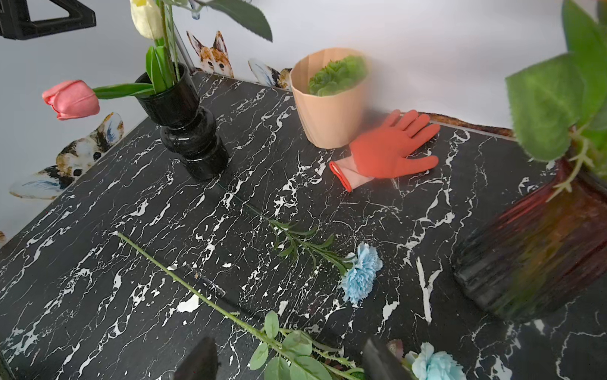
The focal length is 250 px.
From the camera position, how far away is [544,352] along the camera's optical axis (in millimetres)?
281

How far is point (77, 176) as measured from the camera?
64.0 cm

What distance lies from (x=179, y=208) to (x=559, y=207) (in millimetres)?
516

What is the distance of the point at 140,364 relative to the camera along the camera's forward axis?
0.325 m

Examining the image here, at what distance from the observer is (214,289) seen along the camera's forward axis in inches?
14.71

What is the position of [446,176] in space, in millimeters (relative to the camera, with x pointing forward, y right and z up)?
(429, 236, 19)

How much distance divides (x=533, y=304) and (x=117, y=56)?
3.000 ft

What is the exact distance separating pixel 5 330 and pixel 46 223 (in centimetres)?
20.6

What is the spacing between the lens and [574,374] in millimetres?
267

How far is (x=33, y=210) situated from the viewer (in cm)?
58.0

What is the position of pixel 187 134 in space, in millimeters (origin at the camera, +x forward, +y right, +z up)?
(437, -204, 90)

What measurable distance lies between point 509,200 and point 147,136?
2.482 ft

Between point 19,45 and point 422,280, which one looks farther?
point 19,45

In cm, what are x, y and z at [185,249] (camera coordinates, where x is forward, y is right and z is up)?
(42.0, -20.6, -9.8)

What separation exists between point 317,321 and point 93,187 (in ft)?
1.867

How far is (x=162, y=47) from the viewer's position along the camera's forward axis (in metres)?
0.347

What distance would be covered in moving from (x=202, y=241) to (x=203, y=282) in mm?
70

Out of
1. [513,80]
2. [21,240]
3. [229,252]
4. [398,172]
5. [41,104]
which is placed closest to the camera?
[513,80]

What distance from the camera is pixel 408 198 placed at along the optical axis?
0.415m

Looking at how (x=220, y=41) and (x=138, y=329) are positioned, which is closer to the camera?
(x=138, y=329)

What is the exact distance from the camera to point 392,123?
1.613 feet

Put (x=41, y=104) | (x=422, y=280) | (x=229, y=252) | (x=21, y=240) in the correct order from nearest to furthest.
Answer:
(x=422, y=280) < (x=229, y=252) < (x=21, y=240) < (x=41, y=104)
